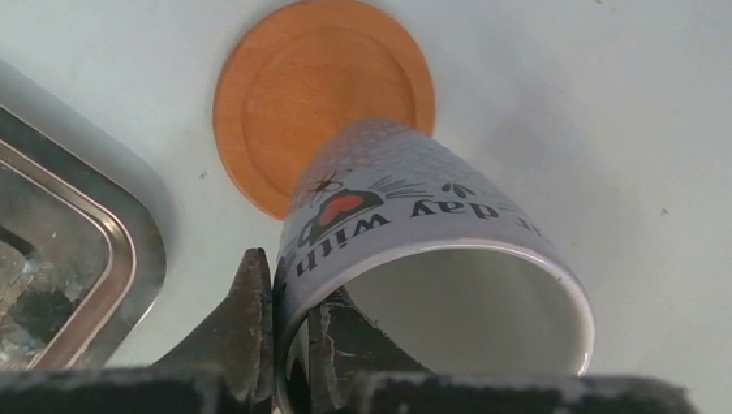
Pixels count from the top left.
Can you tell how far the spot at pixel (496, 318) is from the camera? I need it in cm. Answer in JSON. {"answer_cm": 14.7}
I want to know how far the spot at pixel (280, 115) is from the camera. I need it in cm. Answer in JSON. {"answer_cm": 21.4}
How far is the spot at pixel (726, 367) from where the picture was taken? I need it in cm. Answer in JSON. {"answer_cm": 36.2}
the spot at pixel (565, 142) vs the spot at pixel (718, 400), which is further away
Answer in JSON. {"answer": "spot at pixel (718, 400)"}
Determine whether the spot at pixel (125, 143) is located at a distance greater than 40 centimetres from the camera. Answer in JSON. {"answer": false}
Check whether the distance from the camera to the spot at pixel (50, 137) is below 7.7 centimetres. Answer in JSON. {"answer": false}
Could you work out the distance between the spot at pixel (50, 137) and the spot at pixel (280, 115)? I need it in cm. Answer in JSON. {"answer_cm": 8.4}
